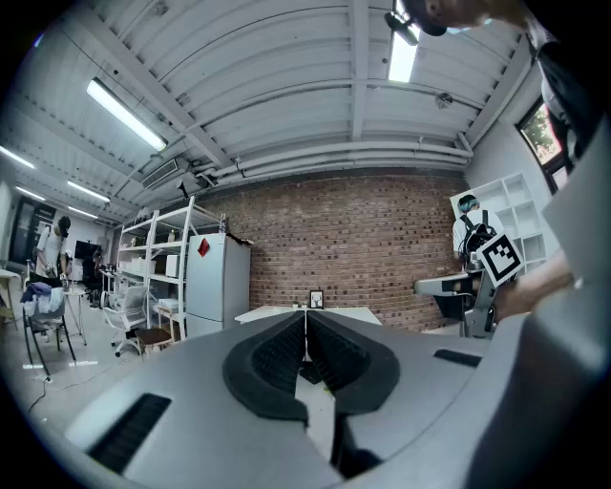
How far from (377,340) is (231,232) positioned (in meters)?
2.244

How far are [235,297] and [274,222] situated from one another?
105.6cm

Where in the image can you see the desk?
[278,312]

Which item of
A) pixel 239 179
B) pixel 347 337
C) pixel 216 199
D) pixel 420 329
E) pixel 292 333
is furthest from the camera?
pixel 216 199

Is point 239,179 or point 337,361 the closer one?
point 337,361

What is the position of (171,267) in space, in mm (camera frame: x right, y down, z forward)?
(-1587, 304, 1355)

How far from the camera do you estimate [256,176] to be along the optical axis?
1.897m

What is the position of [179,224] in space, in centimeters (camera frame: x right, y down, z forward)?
(-188.6, -26.7, 177.1)

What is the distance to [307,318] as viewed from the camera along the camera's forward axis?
101mm

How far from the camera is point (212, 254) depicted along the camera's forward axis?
1.272m

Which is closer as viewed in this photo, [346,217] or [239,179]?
[346,217]

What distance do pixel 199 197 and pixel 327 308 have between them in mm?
2880

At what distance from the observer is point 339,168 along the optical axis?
6.248 ft

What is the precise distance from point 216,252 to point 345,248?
4.567ft

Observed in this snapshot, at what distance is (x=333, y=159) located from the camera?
1676 mm

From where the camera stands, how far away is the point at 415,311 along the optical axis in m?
1.360

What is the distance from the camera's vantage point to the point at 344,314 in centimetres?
127.2

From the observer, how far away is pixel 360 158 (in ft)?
5.311
